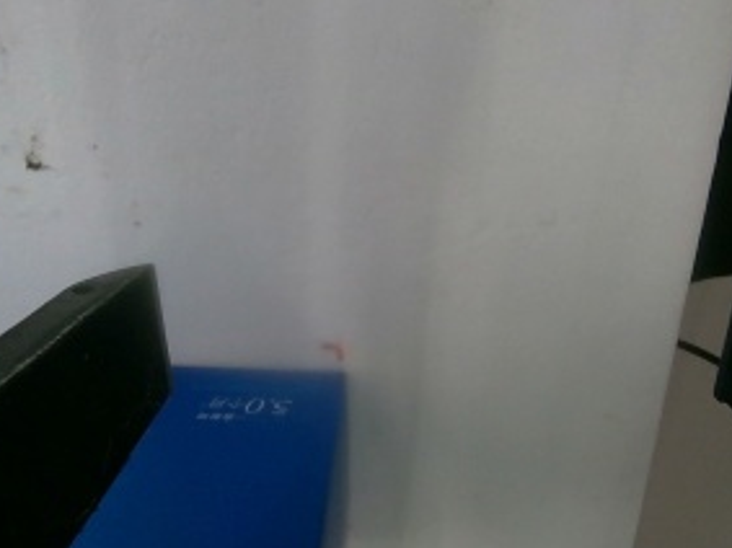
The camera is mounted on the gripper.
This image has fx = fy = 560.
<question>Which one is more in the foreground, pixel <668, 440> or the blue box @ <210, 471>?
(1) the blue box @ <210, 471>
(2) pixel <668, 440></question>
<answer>1</answer>
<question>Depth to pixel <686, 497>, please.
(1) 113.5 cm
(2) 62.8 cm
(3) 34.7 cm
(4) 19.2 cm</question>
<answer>1</answer>
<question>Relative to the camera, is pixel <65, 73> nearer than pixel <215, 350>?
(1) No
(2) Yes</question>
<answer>2</answer>
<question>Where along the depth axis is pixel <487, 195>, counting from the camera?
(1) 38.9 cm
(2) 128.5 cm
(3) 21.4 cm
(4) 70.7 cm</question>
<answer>3</answer>
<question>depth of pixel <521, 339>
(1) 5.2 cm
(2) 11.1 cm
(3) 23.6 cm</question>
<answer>3</answer>
